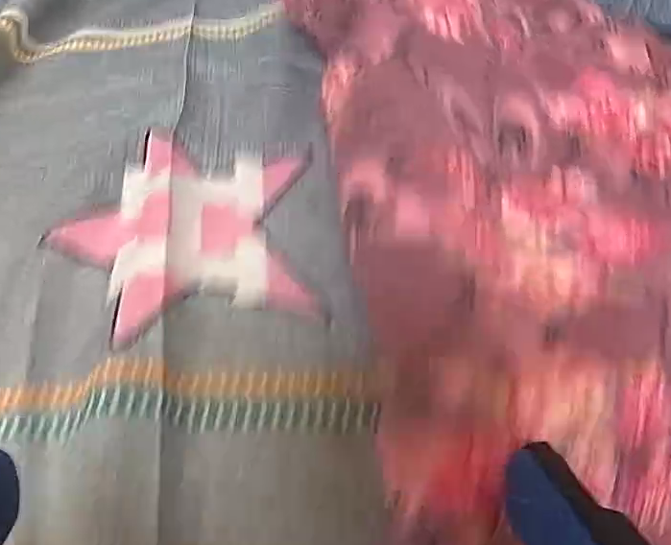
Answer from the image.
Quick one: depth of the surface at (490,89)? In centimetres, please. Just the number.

19.2

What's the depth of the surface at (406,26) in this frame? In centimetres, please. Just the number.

19.7

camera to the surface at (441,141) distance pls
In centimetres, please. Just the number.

17.0

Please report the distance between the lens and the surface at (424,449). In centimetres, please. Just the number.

12.4

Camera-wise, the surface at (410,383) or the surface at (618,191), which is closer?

surface at (410,383)

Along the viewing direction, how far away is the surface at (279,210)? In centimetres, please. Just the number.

22.4

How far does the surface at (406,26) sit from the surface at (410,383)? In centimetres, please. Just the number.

13.0

